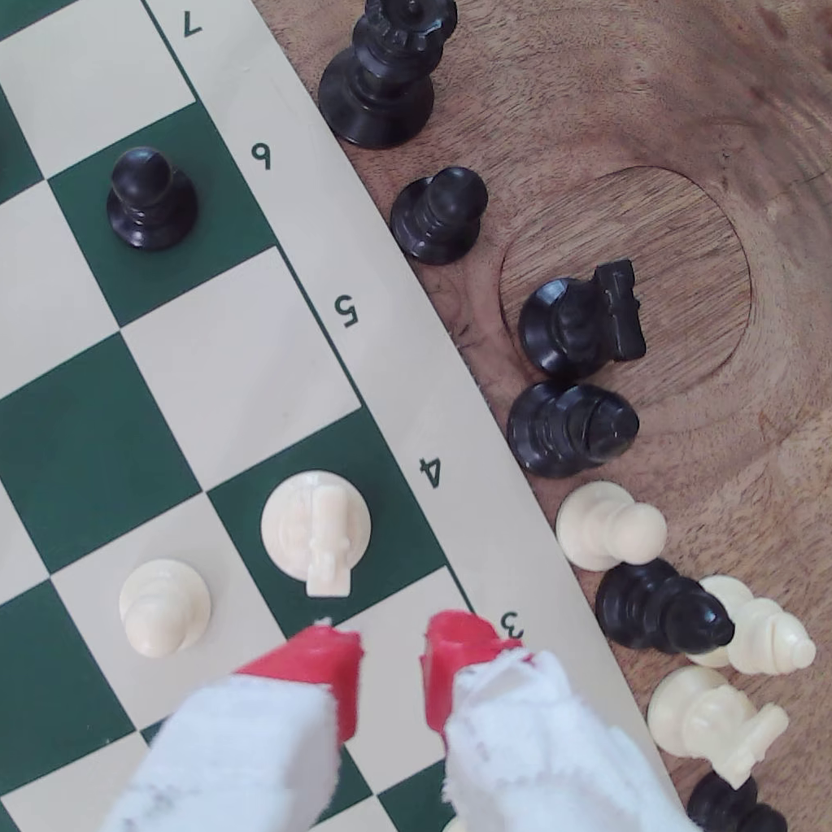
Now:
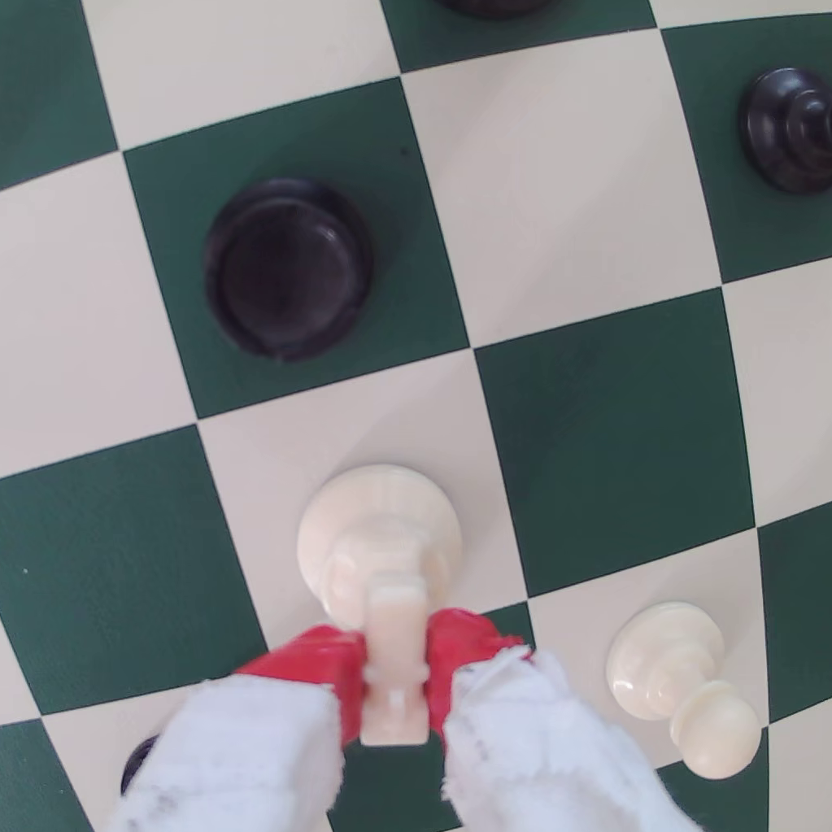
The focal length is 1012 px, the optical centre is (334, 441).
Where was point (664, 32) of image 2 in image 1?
[50, 181]
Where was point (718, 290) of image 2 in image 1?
[119, 334]
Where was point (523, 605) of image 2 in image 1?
[47, 581]
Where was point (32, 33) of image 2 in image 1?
out of view
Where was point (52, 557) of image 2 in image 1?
out of view
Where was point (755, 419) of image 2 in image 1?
[174, 413]
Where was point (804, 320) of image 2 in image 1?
[194, 334]
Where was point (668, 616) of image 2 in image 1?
[151, 568]
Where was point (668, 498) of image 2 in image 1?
[126, 485]
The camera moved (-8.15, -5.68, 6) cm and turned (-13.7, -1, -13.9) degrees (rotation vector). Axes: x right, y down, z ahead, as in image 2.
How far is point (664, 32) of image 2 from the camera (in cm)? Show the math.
Match in image 1: (50, 181)
Lens distortion: too large to triangulate
Estimated depth ≈ 12.1 cm
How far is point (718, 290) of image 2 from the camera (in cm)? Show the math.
Match in image 1: (119, 334)
Lens distortion: too large to triangulate
Estimated depth ≈ 13.0 cm
